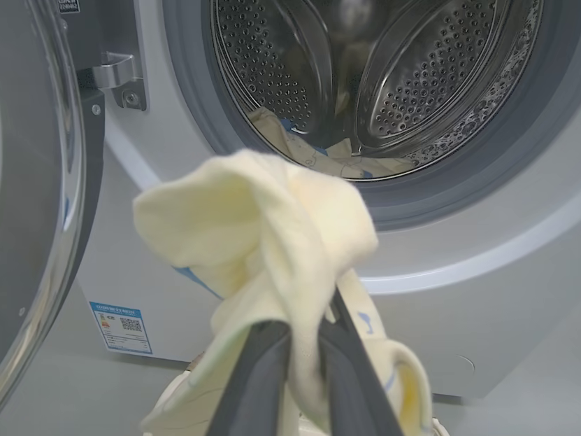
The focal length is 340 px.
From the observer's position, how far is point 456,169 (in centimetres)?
31.1

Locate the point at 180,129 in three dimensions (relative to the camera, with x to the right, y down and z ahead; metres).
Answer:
(-0.097, -0.078, 0.304)

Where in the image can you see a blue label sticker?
(119, 326)

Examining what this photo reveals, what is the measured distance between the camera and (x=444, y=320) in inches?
16.09

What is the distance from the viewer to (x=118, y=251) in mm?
370

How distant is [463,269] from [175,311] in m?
0.336

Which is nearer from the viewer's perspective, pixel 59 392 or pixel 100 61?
pixel 100 61

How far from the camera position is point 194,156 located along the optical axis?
1.046 feet

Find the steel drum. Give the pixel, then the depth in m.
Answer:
[410,64], 0.564 m

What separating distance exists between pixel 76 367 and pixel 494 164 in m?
0.600

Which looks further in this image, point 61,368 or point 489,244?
point 61,368

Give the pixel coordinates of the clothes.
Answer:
[256,232]

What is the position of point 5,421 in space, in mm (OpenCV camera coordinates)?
(-373, 267, 438)

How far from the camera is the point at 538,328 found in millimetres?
399

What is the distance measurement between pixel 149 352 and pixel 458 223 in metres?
0.438

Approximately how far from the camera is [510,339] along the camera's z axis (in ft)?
1.366

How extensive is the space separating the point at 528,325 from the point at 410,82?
0.412 m

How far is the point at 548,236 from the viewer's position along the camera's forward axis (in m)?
0.329

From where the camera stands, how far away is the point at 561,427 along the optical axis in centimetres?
55.2

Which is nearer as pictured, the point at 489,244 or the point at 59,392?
the point at 489,244
